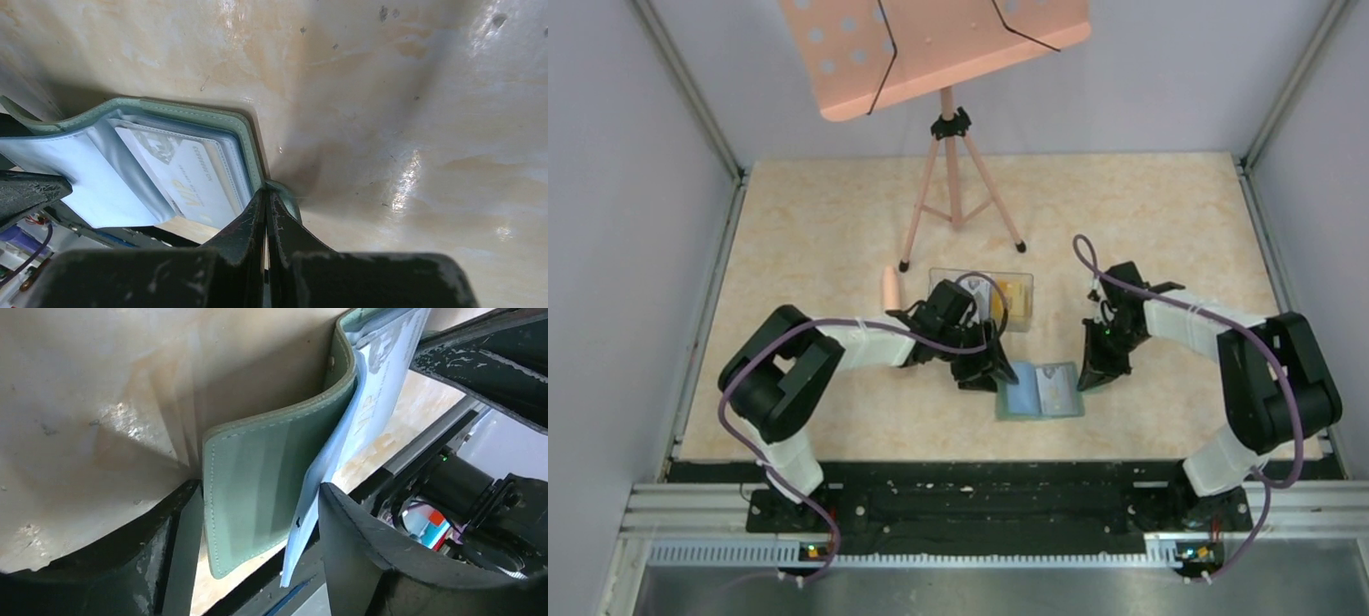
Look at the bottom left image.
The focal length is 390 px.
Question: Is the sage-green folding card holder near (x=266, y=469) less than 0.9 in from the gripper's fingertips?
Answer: Yes

